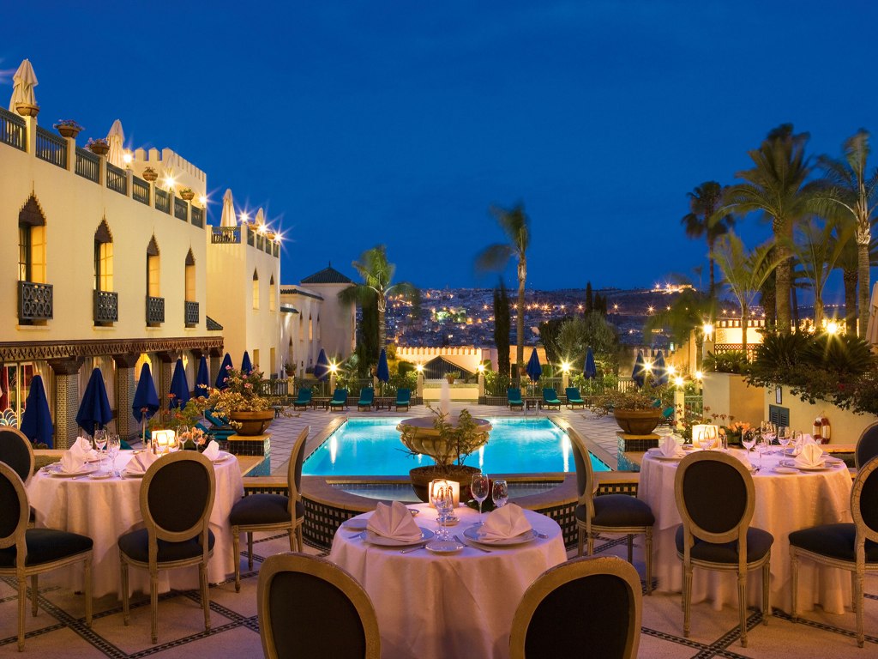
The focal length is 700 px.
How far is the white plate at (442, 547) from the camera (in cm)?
343.8
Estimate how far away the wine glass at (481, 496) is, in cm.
383.8
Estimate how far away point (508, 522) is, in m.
3.533
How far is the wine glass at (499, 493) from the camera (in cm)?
378.9
